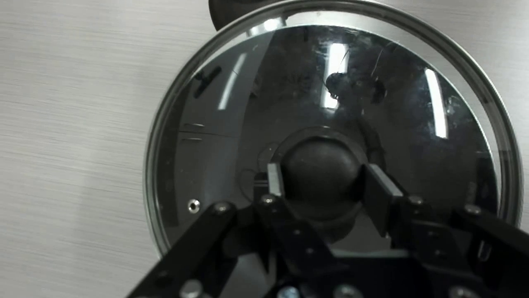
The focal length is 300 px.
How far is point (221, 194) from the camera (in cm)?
22.2
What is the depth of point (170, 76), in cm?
36.5
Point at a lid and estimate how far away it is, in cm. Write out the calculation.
Position in the image: (327, 87)
Edge pixels: (152, 127), (509, 123)
Size in the image = √((509 − 152)² + (127 − 123)²) = 357 px
Physical size ≈ 25.3 cm
Distance = focal length × physical size ÷ size in the image = 300 × 25.3 ÷ 357 = 21.3 cm
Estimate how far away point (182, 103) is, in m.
0.231
